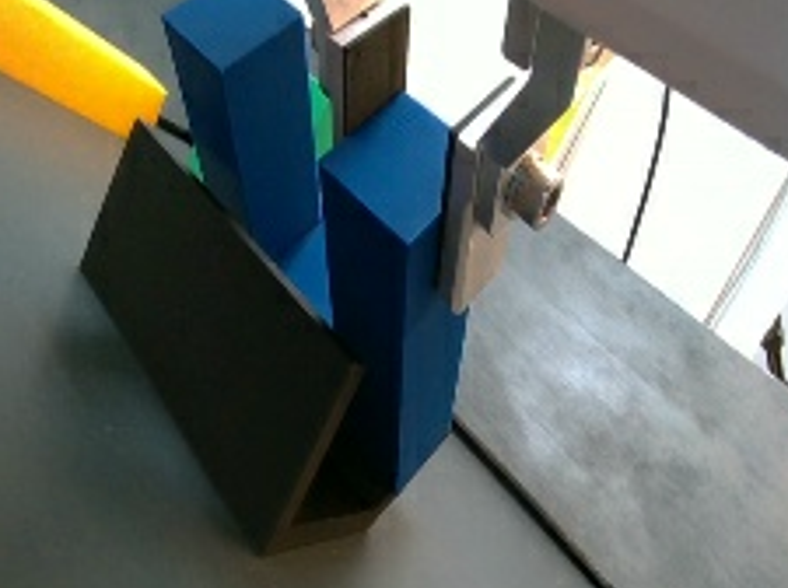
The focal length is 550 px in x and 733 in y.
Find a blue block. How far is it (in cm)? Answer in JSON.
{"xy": [236, 47], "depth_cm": 15.4}
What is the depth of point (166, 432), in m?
0.17
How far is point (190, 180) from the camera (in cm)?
17.8
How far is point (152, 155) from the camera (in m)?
0.19
